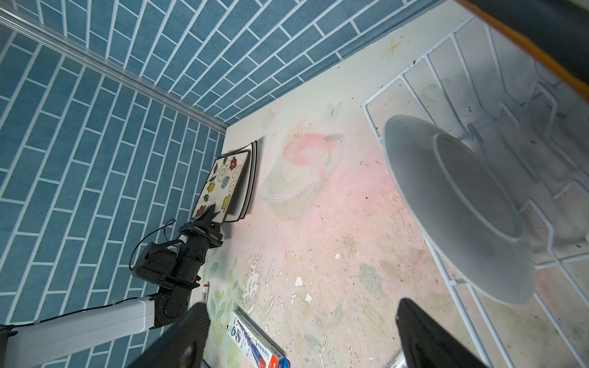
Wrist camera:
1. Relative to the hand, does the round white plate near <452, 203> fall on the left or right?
Right.
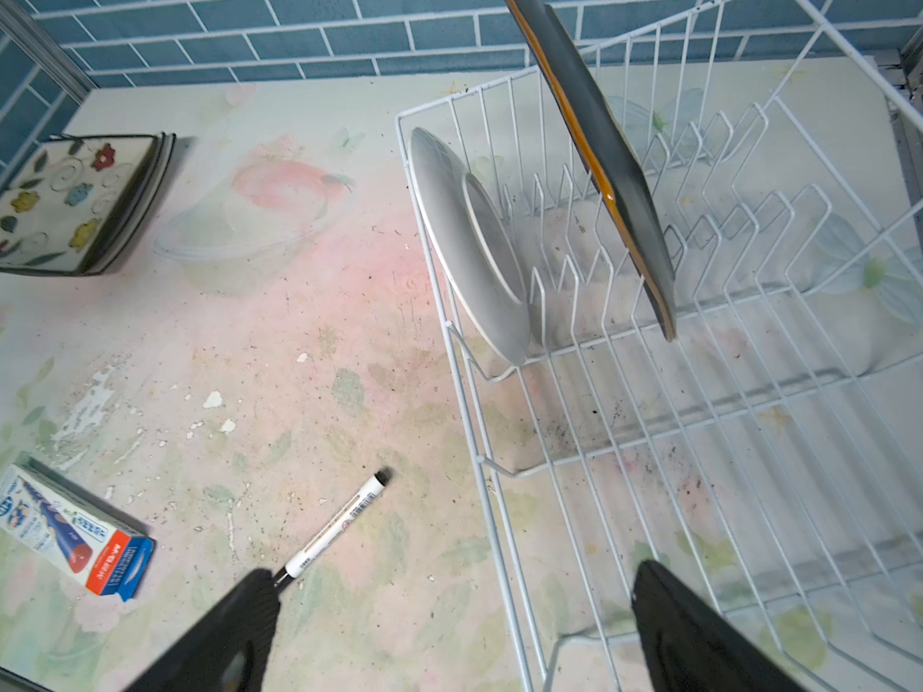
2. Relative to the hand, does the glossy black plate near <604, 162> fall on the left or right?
Right.
